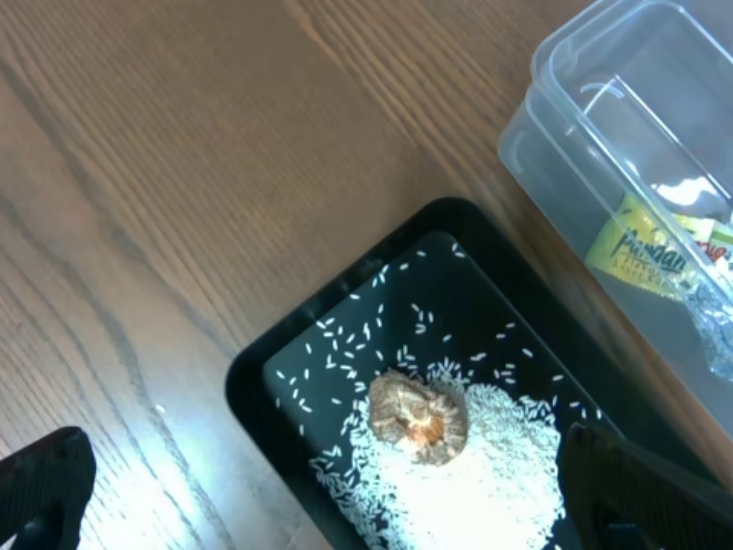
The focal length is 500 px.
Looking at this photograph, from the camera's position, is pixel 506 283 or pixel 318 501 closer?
pixel 318 501

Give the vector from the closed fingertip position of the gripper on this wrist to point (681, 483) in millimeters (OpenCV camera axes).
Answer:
(53, -5, -22)

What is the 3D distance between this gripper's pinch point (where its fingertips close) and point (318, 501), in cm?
22.9

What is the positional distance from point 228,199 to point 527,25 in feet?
0.853

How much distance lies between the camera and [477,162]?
35.7cm

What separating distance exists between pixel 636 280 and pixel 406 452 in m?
0.171

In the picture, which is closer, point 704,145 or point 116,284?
point 116,284

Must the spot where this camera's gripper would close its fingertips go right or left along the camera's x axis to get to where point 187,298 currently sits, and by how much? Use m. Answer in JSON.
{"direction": "left", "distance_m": 0.110}

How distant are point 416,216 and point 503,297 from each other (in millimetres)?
79

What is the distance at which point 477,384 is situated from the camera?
32.3 centimetres

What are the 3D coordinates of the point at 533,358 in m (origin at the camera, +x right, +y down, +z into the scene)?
(0.108, 0.054, 0.330)

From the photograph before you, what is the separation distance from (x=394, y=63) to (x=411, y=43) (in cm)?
2.1

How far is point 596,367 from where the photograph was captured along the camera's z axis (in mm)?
317

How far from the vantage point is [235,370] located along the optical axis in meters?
0.299

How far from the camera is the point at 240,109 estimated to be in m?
0.348

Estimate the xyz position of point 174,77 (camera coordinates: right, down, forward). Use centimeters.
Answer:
(-13.9, -14.4, 34.8)

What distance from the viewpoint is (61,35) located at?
348 mm

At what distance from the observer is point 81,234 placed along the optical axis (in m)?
0.320

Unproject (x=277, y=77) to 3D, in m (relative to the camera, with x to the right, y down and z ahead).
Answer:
(-0.065, -0.144, 0.355)

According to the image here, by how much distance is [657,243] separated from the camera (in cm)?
26.6

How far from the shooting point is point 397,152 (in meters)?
0.353

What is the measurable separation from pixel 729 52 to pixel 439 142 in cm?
17.3

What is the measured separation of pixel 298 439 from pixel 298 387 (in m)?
0.032

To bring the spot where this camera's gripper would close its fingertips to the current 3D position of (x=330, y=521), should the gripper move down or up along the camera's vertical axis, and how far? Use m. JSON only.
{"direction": "down", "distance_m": 0.115}
